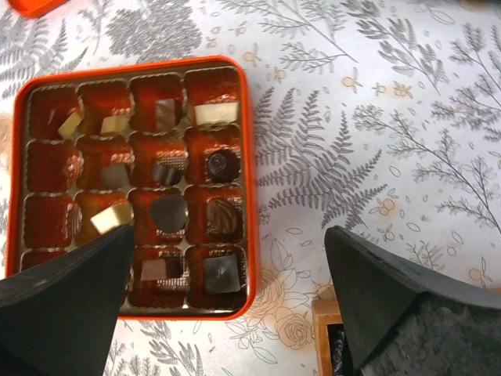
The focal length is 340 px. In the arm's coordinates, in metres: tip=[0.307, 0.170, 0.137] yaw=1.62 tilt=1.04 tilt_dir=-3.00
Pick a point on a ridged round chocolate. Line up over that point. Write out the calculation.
Ridged round chocolate: pixel (224, 215)
Spot straight below the gripper: (249, 237)
Gap right in the picture ~ -0.024 m
Gap up in the picture ~ 0.018 m
Picture right, in the arm's axes = (cos(yaw), sin(yaw)) = (cos(1.62), sin(1.62)) = (-0.049, 0.999)
Picture up, in the arm's axes = (-sin(yaw), cos(yaw)) = (-0.999, -0.049)
Move = gap right * picture right + gap up * picture up = -0.024 * (-0.049, 0.999) + 0.018 * (-0.999, -0.049) = (-0.017, -0.025) m
Target = tip + move = (0.307, 0.170) + (-0.017, -0.025) = (0.290, 0.145) m
Distance to move = sqrt((-0.017)**2 + (-0.025)**2) = 0.030 m
Lined up to begin with (within 0.02 m)? 0.030 >= 0.02, so no
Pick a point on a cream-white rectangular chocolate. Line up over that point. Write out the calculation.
Cream-white rectangular chocolate: pixel (113, 124)
Spot straight below the gripper: (249, 237)
Gap right in the picture ~ -0.116 m
Gap up in the picture ~ 0.096 m
Picture right, in the arm's axes = (cos(yaw), sin(yaw)) = (cos(1.62), sin(1.62)) = (-0.049, 0.999)
Picture up, in the arm's axes = (-sin(yaw), cos(yaw)) = (-0.999, -0.049)
Move = gap right * picture right + gap up * picture up = -0.116 * (-0.049, 0.999) + 0.096 * (-0.999, -0.049) = (-0.090, -0.121) m
Target = tip + move = (0.307, 0.170) + (-0.090, -0.121) = (0.217, 0.049) m
Distance to move = sqrt((-0.090)**2 + (-0.121)**2) = 0.151 m
Lined up to begin with (within 0.02 m)? 0.151 >= 0.02, so no
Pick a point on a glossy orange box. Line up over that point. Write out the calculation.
Glossy orange box: pixel (60, 193)
Spot straight below the gripper: (249, 237)
Gap right in the picture ~ -0.151 m
Gap up in the picture ~ 0.035 m
Picture right, in the arm's axes = (cos(yaw), sin(yaw)) = (cos(1.62), sin(1.62)) = (-0.049, 0.999)
Picture up, in the arm's axes = (-sin(yaw), cos(yaw)) = (-0.999, -0.049)
Move = gap right * picture right + gap up * picture up = -0.151 * (-0.049, 0.999) + 0.035 * (-0.999, -0.049) = (-0.028, -0.153) m
Target = tip + move = (0.307, 0.170) + (-0.028, -0.153) = (0.279, 0.017) m
Distance to move = sqrt((-0.028)**2 + (-0.153)**2) = 0.156 m
Lined up to begin with (within 0.02 m)? 0.156 >= 0.02, so no
